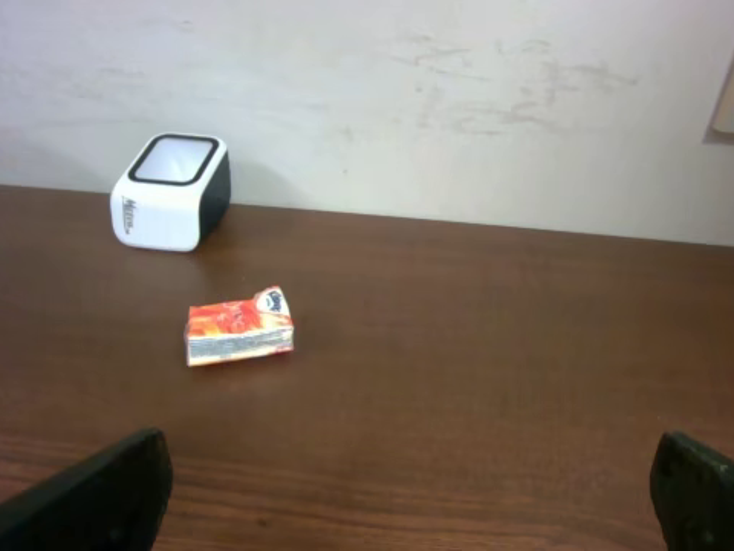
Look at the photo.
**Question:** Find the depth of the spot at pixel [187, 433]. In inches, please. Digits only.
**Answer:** 12.5

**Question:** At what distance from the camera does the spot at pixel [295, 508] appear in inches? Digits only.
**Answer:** 10.8

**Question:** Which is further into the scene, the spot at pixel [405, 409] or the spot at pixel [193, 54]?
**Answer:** spot at pixel [193, 54]

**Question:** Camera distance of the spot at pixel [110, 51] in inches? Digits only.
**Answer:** 22.6

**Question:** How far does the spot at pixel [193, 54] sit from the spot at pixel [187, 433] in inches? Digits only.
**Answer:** 17.0

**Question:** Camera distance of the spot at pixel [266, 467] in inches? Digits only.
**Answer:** 11.7

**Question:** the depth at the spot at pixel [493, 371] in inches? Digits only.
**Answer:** 14.8

